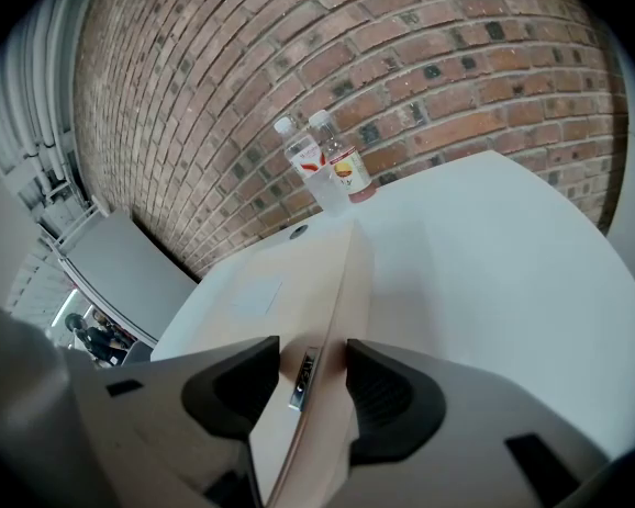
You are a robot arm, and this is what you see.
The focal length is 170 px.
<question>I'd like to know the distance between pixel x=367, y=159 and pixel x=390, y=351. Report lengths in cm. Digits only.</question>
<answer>38.4</answer>
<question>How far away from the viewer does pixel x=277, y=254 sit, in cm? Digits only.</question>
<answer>19.8</answer>
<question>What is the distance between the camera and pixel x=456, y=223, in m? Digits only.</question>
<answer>0.170</answer>
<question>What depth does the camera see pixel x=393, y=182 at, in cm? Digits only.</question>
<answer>33.8</answer>
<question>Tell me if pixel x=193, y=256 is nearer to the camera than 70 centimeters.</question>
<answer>No.</answer>
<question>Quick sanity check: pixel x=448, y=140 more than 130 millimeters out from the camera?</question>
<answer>Yes.</answer>
